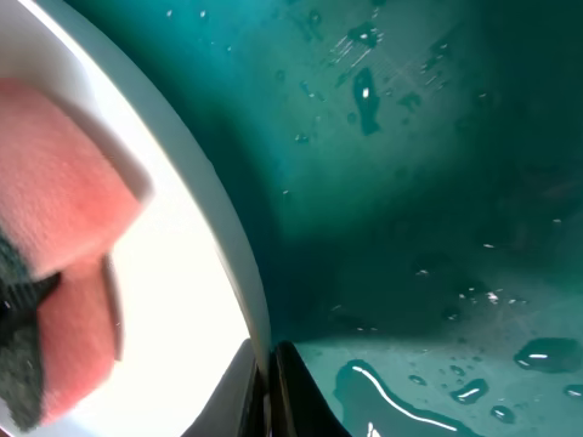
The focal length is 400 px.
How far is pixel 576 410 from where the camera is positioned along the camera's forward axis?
83 millimetres

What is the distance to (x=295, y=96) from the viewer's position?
7.6 cm

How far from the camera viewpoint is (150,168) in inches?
3.64

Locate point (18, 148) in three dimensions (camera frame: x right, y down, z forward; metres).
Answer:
(-0.055, -0.014, 0.076)

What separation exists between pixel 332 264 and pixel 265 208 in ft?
0.064

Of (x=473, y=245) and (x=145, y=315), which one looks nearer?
(x=473, y=245)

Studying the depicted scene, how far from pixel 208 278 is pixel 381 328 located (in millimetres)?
44

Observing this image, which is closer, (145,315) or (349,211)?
(349,211)

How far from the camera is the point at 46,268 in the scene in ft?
0.266

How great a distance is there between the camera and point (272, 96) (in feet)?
0.254

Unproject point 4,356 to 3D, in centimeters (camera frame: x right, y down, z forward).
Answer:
(-8.1, 3.9, 10.5)

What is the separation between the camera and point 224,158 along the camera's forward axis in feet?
0.287

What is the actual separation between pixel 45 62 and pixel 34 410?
3.85 inches

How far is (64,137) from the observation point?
0.084 m

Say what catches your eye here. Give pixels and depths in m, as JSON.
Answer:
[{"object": "tray", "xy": [464, 182], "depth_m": 0.072}]

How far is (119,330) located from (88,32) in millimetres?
91

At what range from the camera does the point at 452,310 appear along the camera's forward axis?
84mm

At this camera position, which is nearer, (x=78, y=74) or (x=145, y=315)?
(x=78, y=74)
